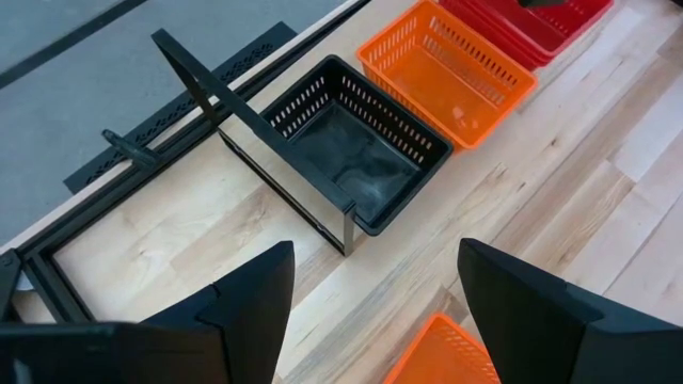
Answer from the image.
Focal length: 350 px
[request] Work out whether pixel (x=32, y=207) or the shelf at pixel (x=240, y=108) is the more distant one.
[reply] pixel (x=32, y=207)
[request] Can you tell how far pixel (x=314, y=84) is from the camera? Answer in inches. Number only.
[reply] 13.8
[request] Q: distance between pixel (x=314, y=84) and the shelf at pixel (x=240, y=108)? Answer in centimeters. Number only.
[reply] 16.2
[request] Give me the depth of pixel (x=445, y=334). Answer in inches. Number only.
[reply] 12.9
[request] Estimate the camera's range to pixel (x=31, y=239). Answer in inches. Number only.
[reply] 14.8
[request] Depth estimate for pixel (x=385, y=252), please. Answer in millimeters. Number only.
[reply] 388
